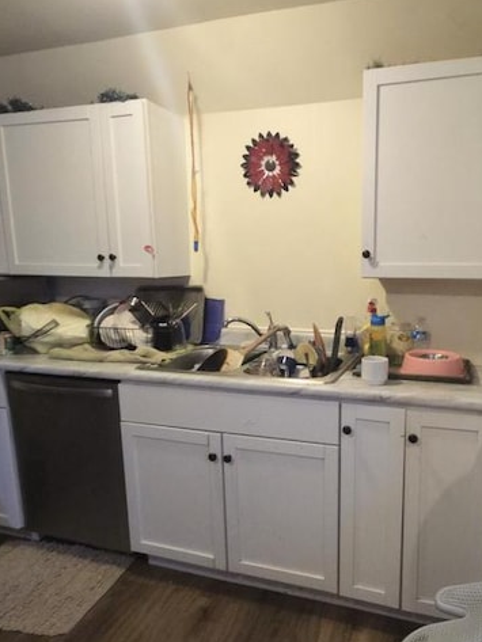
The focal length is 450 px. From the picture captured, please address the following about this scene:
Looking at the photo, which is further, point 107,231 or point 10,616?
point 107,231

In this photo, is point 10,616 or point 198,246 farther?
point 198,246

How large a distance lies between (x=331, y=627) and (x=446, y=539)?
0.57 meters

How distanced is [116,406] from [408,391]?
120 centimetres

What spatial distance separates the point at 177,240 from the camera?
2346mm

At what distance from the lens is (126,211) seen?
224 cm

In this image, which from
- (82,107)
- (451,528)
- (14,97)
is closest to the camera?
(451,528)

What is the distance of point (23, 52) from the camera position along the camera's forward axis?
2.49m

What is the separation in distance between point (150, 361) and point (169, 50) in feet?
4.67

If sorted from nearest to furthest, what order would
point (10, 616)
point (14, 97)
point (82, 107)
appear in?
point (10, 616)
point (82, 107)
point (14, 97)

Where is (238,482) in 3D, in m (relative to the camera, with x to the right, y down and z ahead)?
(0.00, 0.64, 1.76)

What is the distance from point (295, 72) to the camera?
2.04 meters

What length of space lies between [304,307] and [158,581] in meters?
1.41

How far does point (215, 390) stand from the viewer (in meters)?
1.75

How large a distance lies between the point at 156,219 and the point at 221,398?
96cm

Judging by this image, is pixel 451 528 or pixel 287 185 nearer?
pixel 451 528

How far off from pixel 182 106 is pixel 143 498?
1860 millimetres

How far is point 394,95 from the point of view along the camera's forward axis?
1.62 meters

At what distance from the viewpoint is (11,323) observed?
2.36 m

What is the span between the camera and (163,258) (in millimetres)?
2262

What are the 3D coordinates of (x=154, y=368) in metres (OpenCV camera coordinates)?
(-0.34, 0.21, 1.94)

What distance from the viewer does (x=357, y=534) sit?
1.58 m

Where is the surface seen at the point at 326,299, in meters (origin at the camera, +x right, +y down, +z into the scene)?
(0.44, -0.10, 2.18)
